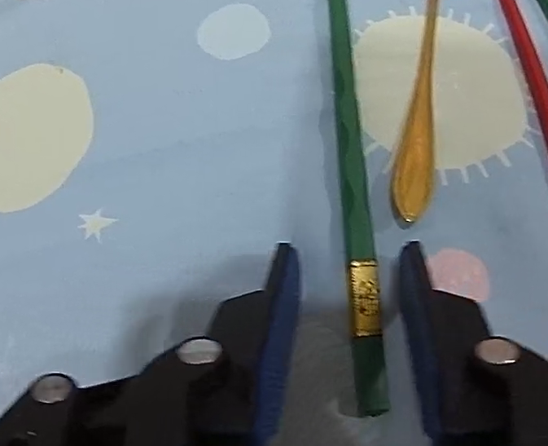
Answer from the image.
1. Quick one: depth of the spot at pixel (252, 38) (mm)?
Somewhere near 158 mm.
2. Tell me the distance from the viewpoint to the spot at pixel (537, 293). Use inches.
Close to 5.0 in.
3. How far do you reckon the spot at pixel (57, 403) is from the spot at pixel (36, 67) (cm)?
My estimate is 12.6 cm.
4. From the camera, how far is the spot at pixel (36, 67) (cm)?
I'd say 15.8 cm.
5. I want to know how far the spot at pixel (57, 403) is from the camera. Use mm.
Estimated at 76 mm.
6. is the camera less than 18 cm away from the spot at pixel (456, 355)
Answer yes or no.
yes
